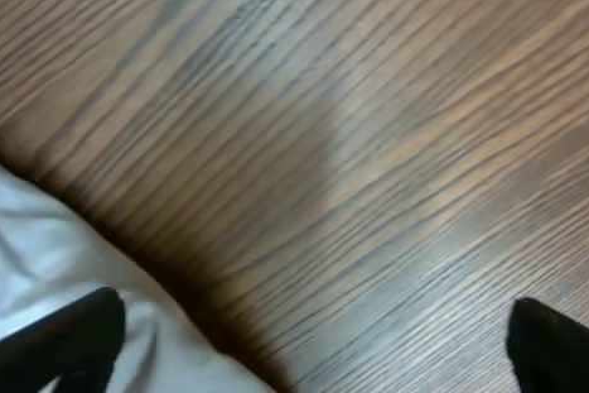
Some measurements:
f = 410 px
> The cloth near (13, 258), left or right of the fingertips, and how much? Answer in cm.
11.6 cm left
> How far does the camera sit from the cloth near (13, 258)? Answer in cm.
roughly 15.5 cm
